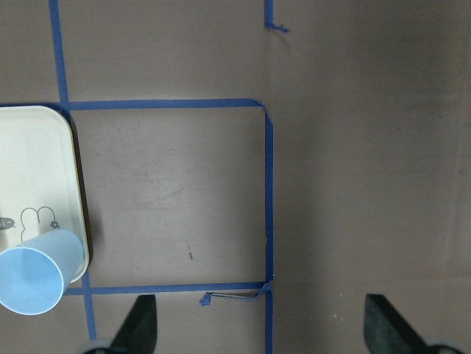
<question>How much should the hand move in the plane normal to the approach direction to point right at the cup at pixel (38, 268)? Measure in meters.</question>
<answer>left: 0.256 m / down: 0.081 m</answer>
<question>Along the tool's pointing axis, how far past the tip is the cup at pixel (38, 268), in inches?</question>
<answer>about 9.6 in</answer>
